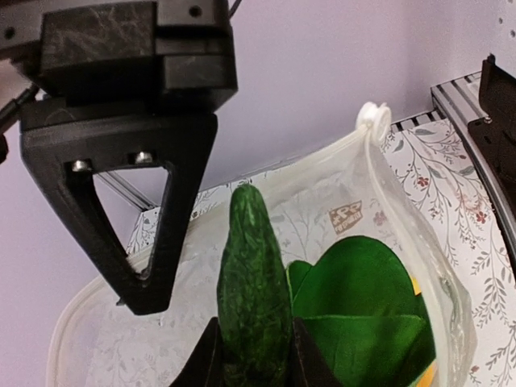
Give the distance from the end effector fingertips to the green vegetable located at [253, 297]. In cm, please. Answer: About 3.0 cm
